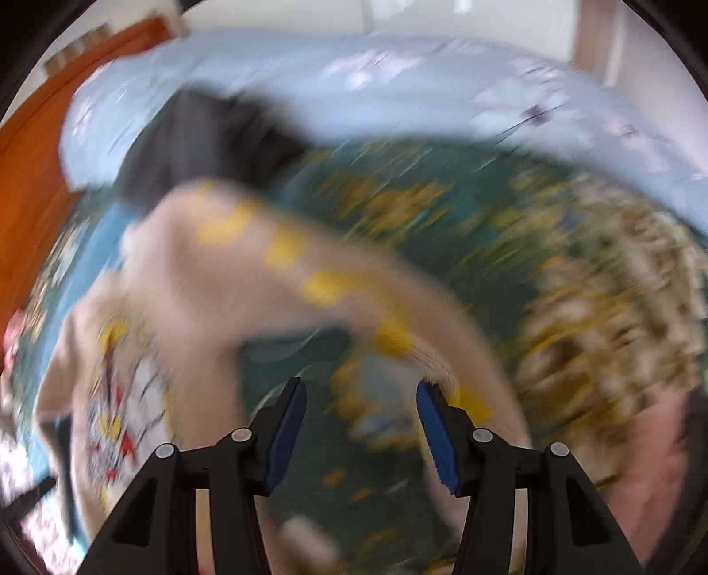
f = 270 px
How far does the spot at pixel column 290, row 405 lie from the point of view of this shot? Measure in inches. Approximately 3.7 inches.
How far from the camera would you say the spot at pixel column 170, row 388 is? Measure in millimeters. Approximately 169 millimeters.
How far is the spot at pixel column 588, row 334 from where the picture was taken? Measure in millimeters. Approximately 152 millimeters.
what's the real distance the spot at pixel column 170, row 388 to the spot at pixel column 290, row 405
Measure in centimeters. Approximately 14.4 centimeters.
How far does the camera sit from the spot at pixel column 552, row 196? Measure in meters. Approximately 0.211 meters.
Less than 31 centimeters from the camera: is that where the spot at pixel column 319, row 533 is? Yes.
